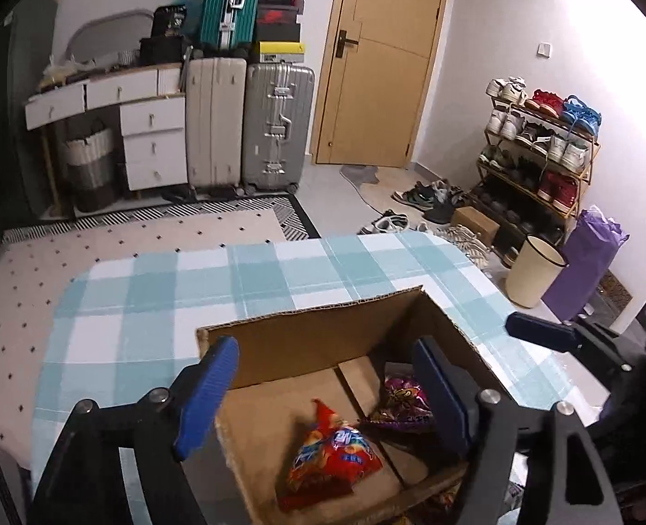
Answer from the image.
Operator: Which of the two, the red snack bag or point (256, 187), is further from the camera?
Robot: point (256, 187)
Operator: Estimate depth: the table at (149, 297).
Robot: roughly 31.5 cm
Operator: Q: distance between the cardboard box at (314, 342) and point (238, 183)?
Robot: roughly 140.9 cm
Operator: How far away does point (271, 66) sit from the point where this was shot?
Robot: roughly 113.3 cm
